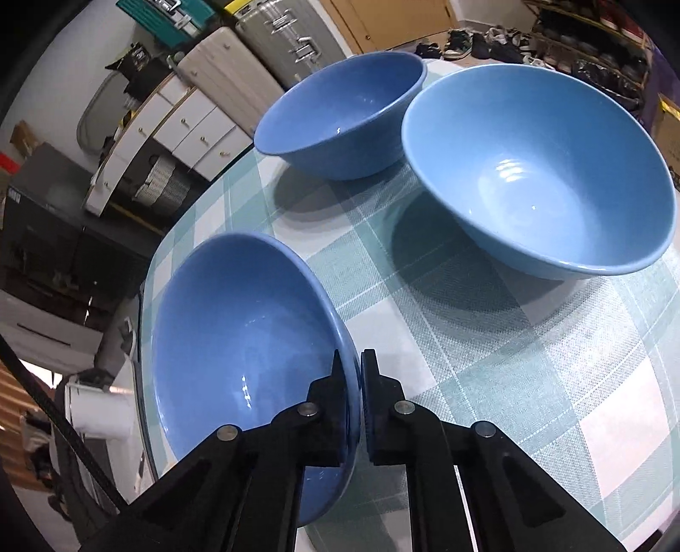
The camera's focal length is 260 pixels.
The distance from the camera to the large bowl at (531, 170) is 0.155 metres.
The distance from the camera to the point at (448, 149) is 0.142 metres.
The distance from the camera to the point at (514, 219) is 0.157 metres.
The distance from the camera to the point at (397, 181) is 0.220 metres.
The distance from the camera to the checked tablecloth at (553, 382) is 0.121 metres.
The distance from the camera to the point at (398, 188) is 0.217 metres.
